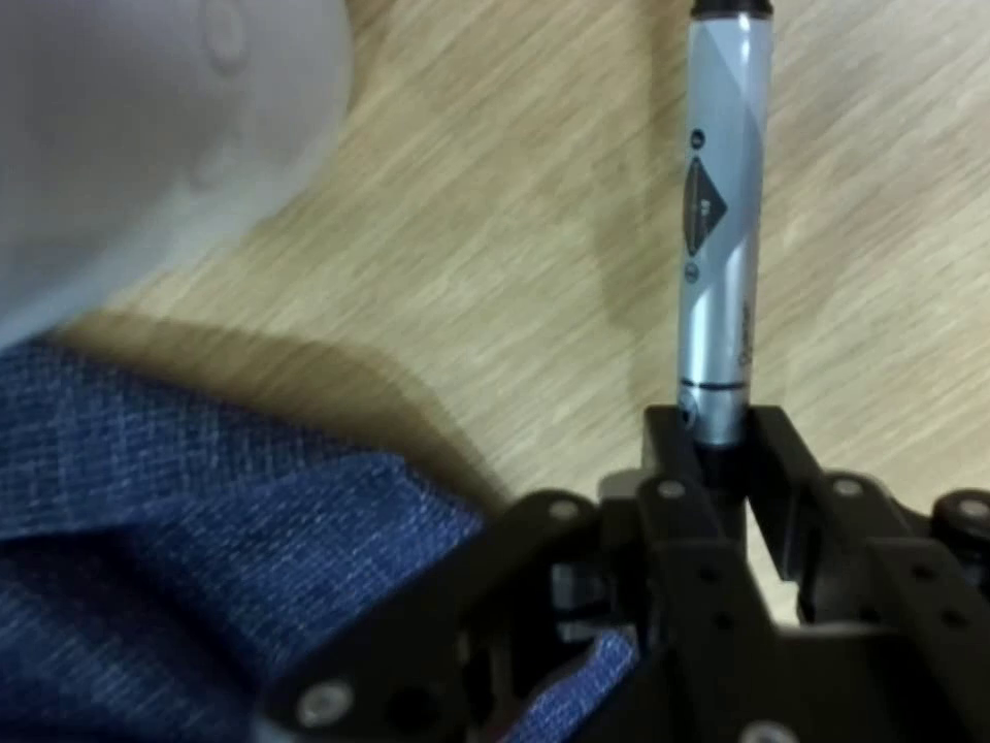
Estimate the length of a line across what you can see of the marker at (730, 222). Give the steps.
Actual size ≈ 1.5 cm
Opposite edges: (683, 221), (758, 224)
Apparent size = √((758 − 683)² + (224 − 221)²) = 75 px
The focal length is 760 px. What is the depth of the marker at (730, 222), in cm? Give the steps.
Distance from the camera = focal length × actual size ÷ apparent size = 760 × 1.5 ÷ 75 = 15.2 cm
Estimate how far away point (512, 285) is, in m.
0.192
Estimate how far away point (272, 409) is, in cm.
20.5
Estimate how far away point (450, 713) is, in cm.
8.5
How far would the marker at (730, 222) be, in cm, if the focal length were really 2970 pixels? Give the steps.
Distance from the camera = focal length × actual size ÷ apparent size = 2970 × 1.5 ÷ 75 = 59.4 cm
